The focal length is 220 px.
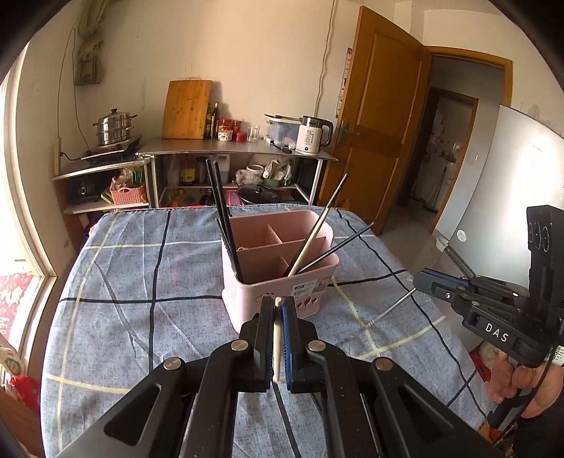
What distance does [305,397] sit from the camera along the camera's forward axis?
230 millimetres

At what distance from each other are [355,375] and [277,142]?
1.490m

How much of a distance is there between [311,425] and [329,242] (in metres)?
0.257

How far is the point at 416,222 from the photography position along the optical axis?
2628 mm

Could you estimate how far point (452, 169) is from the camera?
272.3cm

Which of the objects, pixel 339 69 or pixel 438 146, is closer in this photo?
pixel 339 69

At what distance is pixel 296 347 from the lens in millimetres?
79

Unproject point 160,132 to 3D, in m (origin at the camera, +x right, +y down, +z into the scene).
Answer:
(-0.854, -0.817, 1.231)

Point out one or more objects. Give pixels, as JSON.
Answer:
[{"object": "pale chopstick", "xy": [277, 338]}, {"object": "metal chopstick", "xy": [389, 310]}]

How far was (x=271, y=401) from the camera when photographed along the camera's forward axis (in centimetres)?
22.1

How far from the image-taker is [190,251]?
0.414 m

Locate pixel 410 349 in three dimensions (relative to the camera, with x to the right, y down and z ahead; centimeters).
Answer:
(22.8, 18.0, 29.7)

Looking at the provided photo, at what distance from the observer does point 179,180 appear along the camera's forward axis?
1.375 m

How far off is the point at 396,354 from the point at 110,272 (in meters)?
0.536

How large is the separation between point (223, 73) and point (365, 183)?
136.9 cm

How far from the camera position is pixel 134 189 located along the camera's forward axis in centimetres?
100.3

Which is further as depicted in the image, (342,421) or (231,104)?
(231,104)

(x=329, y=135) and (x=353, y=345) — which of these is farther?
(x=329, y=135)
